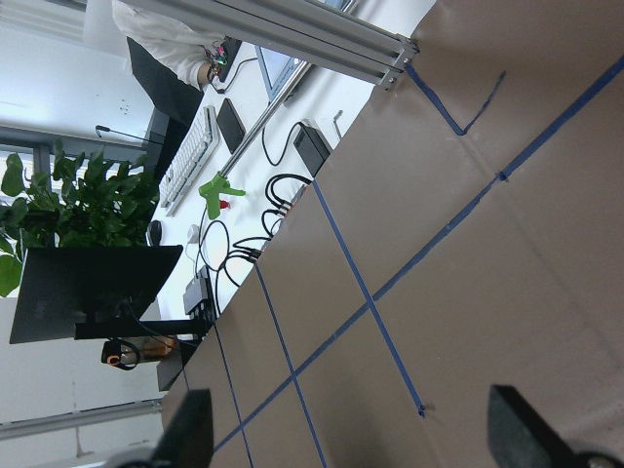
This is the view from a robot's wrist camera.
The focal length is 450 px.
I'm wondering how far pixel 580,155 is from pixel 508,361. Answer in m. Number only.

0.216

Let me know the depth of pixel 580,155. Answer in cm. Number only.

42.1

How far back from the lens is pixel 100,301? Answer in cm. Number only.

111.9

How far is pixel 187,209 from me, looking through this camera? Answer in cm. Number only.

142.4

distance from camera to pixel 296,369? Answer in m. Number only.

0.780

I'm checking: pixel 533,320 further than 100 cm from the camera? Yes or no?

no

